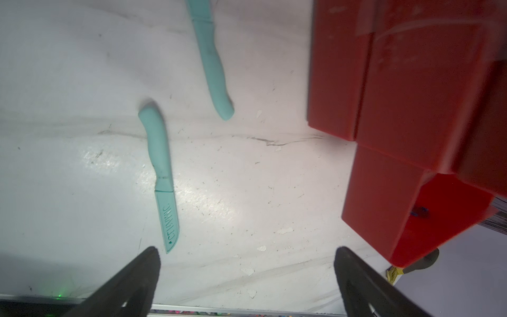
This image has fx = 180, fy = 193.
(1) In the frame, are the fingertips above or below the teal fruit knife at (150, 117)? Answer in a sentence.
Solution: The fingertips appear below the teal fruit knife at (150, 117) in the frame.
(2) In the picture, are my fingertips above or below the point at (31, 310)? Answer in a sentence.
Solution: The fingertips appear above the point at (31, 310) in the picture.
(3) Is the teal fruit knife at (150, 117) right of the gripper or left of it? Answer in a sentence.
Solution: Relative to the gripper, the teal fruit knife at (150, 117) is on the left.
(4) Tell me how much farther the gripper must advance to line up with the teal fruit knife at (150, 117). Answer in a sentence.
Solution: In the pointing direction, the distance still to close between the jaws and the teal fruit knife at (150, 117) is 10.9 cm.
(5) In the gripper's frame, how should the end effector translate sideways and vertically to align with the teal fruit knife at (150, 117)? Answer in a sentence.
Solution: Aligning the claw with the teal fruit knife at (150, 117) in gripper coordinates takes 9.7 cm to the left and 4.1 cm up.
